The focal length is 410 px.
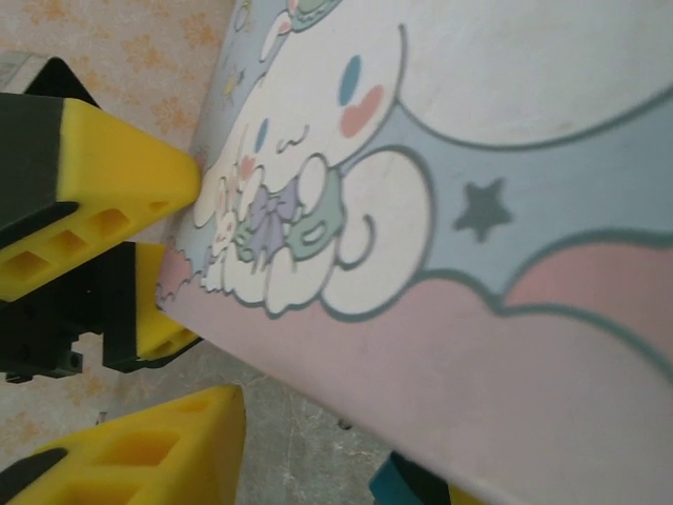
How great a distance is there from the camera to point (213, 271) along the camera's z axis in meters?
0.091

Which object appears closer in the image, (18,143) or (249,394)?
(18,143)

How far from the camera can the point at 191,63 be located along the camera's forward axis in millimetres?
642

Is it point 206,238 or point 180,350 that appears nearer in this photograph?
point 206,238

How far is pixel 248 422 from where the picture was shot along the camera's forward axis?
0.224m

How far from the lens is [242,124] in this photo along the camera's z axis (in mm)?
103

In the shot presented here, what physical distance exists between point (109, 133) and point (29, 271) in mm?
45

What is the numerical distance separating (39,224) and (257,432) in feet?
0.497

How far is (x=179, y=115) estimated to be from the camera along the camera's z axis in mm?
640

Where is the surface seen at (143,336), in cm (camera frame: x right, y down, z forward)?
(-8.8, 3.9, 18.2)

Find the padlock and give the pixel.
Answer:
(405, 486)

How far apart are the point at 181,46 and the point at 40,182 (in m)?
0.633

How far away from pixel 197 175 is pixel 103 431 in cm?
7.9

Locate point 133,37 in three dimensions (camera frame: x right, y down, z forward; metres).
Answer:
(-0.305, -0.310, 0.597)

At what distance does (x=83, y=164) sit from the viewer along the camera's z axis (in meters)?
0.106

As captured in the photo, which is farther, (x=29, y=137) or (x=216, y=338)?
(x=29, y=137)

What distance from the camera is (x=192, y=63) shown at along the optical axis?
643mm

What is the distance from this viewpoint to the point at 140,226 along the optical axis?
0.401 feet
